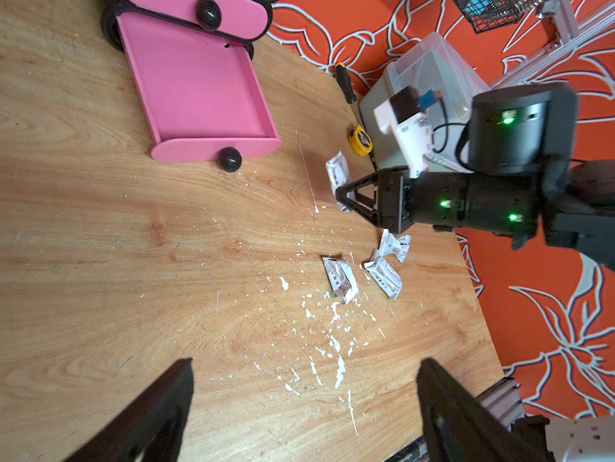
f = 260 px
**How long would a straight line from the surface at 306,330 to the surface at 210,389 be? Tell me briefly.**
Roughly 13.4 cm.

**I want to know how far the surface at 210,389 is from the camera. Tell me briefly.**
Close to 26.0 cm.

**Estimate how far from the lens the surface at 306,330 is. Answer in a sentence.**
I'd estimate 35.1 cm.

